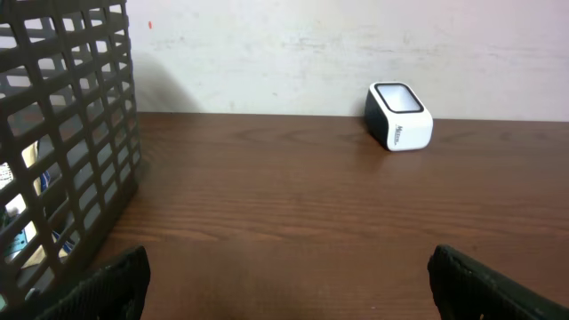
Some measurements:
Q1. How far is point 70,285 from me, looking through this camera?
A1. 2.6 inches.

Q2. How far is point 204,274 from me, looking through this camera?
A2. 10.9 inches.

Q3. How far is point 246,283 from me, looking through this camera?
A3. 10.7 inches.

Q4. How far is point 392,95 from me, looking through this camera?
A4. 20.3 inches.

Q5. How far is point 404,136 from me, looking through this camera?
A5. 19.3 inches.

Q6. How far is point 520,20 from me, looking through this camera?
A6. 21.2 inches.

